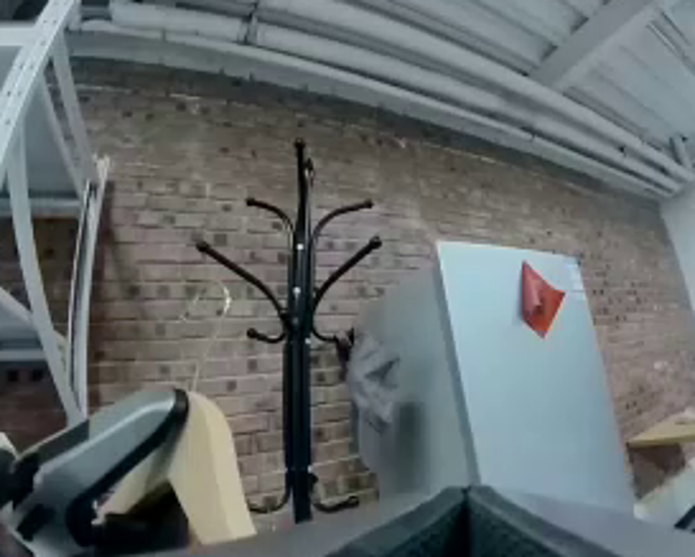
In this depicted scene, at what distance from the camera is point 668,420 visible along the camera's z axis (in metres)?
1.732

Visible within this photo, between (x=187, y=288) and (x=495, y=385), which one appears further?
(x=187, y=288)

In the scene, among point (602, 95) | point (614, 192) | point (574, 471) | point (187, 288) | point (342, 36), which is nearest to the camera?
point (574, 471)

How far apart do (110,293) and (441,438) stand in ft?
3.370

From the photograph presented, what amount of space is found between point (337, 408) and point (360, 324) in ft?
0.951

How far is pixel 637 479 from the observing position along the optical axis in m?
1.591

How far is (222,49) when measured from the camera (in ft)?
4.477

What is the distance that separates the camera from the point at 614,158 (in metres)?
2.075

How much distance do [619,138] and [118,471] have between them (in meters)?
2.636

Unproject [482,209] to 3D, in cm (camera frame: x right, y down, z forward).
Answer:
(64.7, -34.8, 180.0)

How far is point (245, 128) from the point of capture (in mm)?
1498

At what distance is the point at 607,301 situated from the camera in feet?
6.387

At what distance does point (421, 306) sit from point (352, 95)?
1.234m

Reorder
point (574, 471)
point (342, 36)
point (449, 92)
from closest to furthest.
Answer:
point (574, 471), point (342, 36), point (449, 92)

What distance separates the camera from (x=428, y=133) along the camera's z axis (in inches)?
72.83

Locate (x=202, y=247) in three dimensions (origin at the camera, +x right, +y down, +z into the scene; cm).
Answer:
(-28.1, -5.9, 76.6)

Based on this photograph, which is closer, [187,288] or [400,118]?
[187,288]

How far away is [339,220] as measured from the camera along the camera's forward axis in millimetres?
1498

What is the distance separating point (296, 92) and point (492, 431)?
1.547m

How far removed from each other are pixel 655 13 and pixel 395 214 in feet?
5.249

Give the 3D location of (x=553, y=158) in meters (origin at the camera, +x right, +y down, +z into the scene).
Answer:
(1.265, -0.793, 2.158)

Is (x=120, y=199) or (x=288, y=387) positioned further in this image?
(x=120, y=199)

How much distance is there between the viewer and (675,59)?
1649 millimetres
